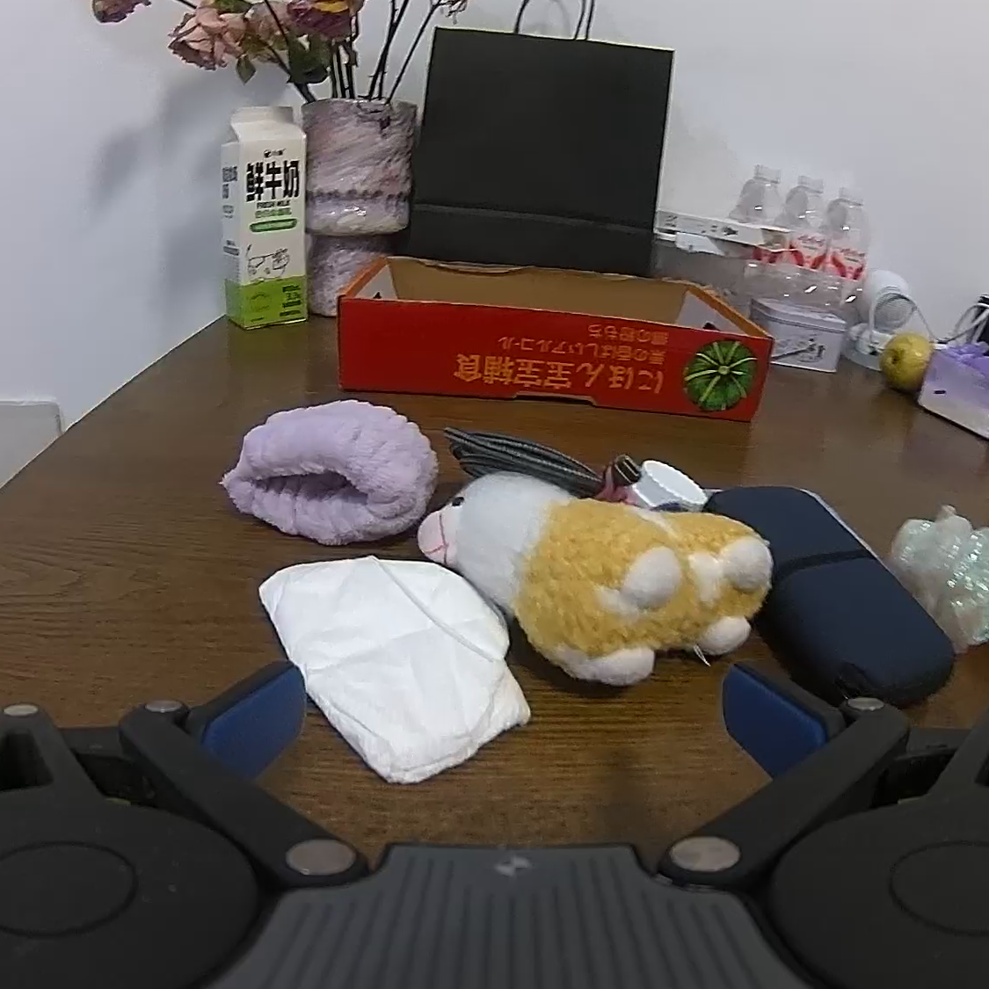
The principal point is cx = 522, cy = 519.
From the gripper camera's point of view, where exactly is the plush toy? Please answer with x, y, z in m using the axes x right, y up, z backward. Answer: [0.027, -0.025, -0.201]
